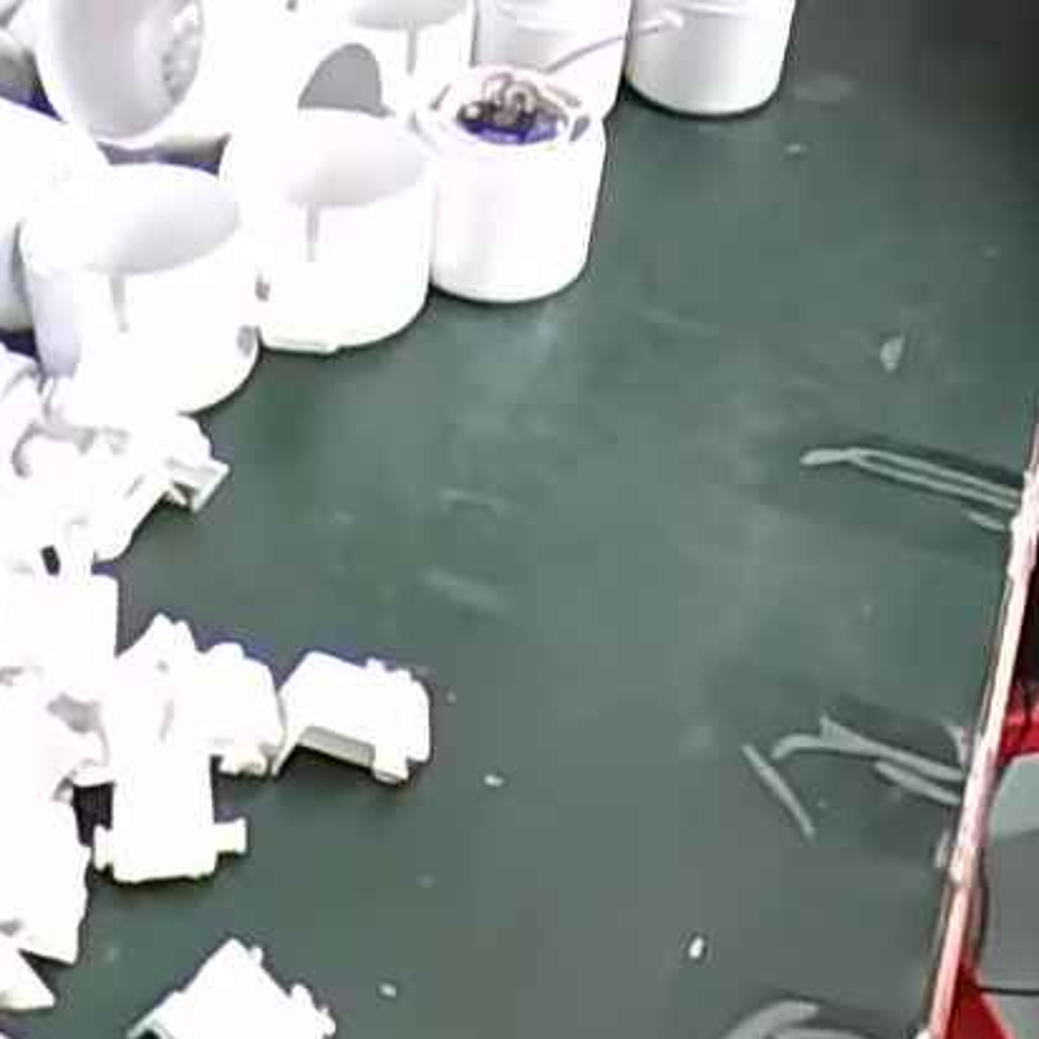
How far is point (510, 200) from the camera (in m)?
0.488
